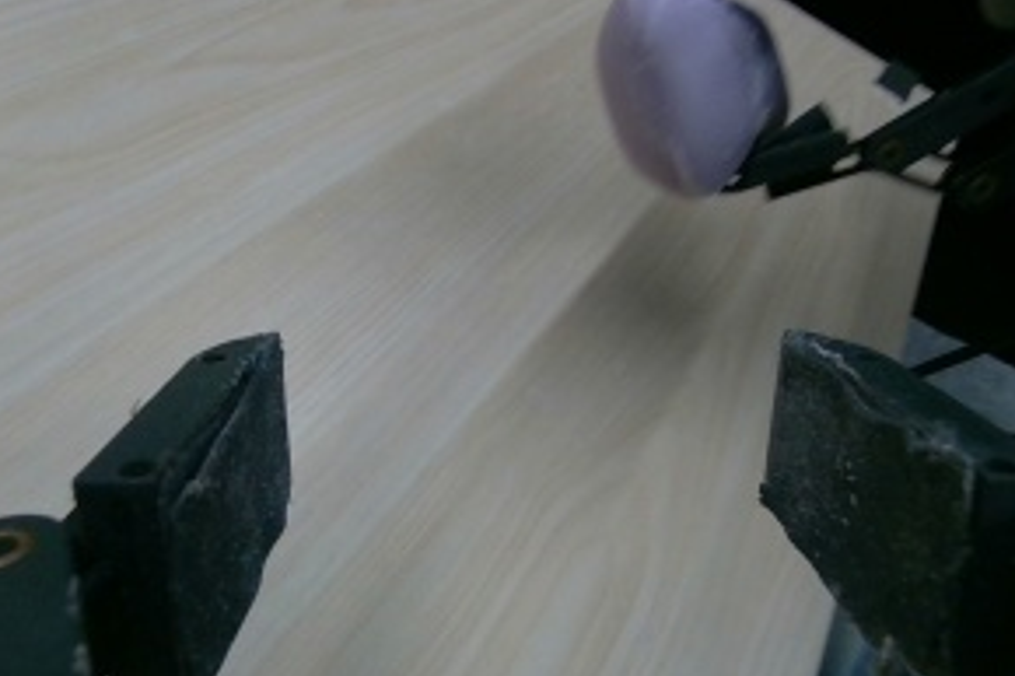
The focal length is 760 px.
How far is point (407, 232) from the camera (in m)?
0.244
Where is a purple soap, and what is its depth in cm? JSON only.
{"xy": [687, 54], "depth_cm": 16.7}
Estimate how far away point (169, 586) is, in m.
0.066
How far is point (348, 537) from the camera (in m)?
0.175
